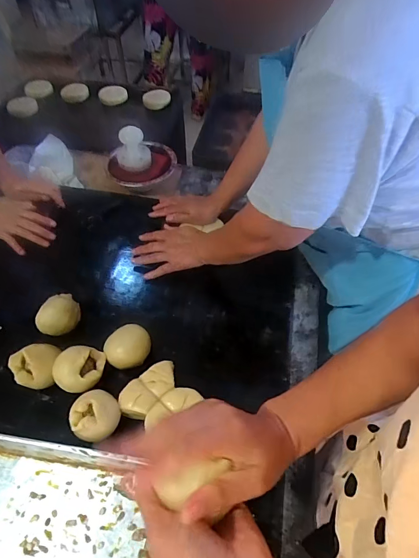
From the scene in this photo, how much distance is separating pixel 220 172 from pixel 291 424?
0.79 meters

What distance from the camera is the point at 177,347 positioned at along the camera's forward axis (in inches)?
25.08

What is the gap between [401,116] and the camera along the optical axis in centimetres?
31.4

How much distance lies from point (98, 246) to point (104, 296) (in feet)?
0.50

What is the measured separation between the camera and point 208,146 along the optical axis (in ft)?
3.27

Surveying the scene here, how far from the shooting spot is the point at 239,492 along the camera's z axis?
10.00 inches

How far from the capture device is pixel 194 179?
953mm

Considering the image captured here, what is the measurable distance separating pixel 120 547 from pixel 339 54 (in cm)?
61.1

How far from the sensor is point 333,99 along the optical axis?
0.30m

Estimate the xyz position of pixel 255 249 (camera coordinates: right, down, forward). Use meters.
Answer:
(0.069, -0.044, 0.518)

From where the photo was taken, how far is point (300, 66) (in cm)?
32.1

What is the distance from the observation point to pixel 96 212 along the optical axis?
0.85 metres

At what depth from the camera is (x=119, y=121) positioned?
3.778ft

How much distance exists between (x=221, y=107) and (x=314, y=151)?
3.075 feet

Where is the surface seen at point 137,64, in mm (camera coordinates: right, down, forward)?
(-511, -1513, 2426)

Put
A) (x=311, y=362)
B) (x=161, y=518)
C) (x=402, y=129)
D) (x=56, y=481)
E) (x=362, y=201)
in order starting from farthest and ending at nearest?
(x=311, y=362)
(x=56, y=481)
(x=362, y=201)
(x=402, y=129)
(x=161, y=518)

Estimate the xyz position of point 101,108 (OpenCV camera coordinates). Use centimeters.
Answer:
(-35.8, -56.7, 114.2)

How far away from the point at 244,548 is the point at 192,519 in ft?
0.15

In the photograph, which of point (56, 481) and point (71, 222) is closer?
point (56, 481)

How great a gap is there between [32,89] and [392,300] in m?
1.33

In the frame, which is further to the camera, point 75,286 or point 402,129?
point 75,286

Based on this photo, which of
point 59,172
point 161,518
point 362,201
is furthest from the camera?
point 59,172

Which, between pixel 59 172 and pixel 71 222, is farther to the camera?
pixel 59 172
